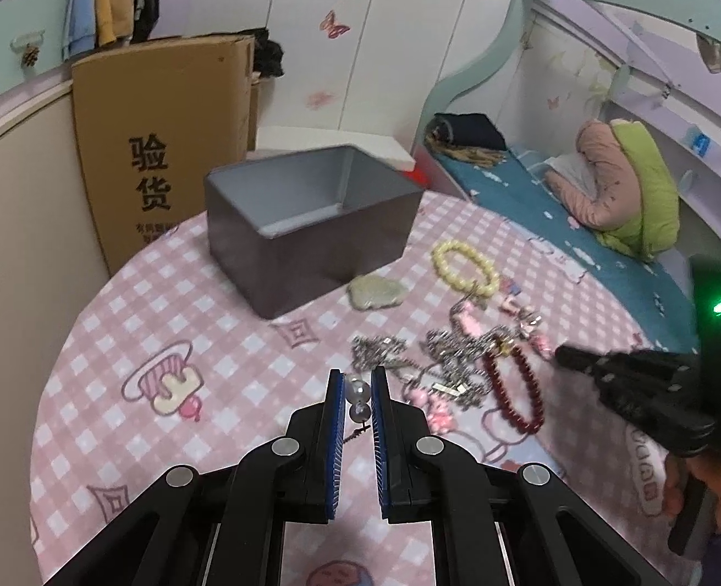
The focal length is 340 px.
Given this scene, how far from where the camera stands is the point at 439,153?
4.495ft

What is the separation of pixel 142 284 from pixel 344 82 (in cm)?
141.0

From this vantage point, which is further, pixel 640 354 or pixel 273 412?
pixel 640 354

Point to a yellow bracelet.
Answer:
(466,268)

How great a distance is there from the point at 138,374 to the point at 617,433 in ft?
1.151

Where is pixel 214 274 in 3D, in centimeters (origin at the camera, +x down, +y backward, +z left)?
(-1.4, -23.7, 10.9)

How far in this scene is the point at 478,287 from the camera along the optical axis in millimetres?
277

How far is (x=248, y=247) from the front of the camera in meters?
0.190

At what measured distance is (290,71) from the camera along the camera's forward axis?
1198mm

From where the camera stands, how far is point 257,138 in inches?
47.81

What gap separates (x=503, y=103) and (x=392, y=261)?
165.7cm

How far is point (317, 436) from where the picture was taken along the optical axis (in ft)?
0.270

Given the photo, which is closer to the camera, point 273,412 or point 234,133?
point 273,412

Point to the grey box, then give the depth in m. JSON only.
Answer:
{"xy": [306, 224], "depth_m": 0.186}

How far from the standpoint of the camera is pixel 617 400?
0.142 meters

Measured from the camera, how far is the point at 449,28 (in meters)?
1.139

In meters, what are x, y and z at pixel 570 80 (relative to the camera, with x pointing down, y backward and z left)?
(-1.184, -1.343, -1.166)

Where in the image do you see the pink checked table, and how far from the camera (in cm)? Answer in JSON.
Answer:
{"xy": [103, 318], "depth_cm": 18.6}

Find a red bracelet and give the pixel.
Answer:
(512, 390)

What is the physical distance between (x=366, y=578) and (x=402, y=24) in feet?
5.371

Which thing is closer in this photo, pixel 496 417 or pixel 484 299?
pixel 496 417
